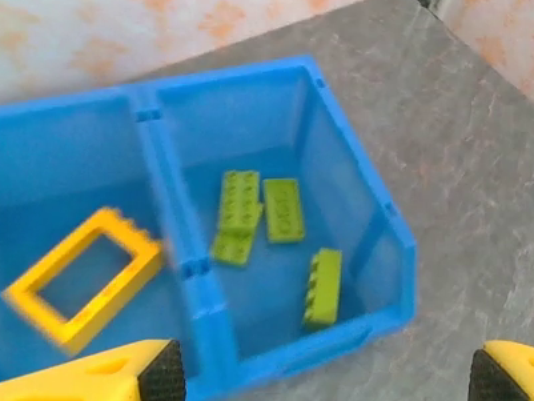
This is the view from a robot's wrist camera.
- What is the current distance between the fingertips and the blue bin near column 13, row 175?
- Estimated at 42.3 centimetres.
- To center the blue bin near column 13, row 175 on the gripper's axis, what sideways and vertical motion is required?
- It's 25.9 centimetres left and 11.9 centimetres down in the gripper's frame.
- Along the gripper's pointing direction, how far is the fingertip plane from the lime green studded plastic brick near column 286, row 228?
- It's 33.5 centimetres.
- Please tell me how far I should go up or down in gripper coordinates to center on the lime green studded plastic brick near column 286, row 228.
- Move 18.2 centimetres down.
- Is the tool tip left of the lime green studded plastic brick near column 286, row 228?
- No
